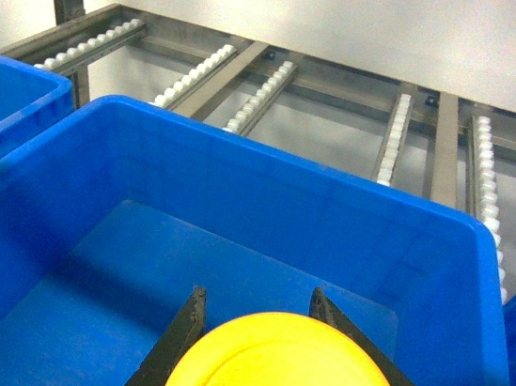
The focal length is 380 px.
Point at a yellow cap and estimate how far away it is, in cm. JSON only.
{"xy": [273, 374], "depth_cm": 6.2}
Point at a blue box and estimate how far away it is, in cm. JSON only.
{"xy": [57, 262], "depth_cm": 45.2}
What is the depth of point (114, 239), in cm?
48.6
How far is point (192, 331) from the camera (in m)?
0.075
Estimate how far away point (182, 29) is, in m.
1.011
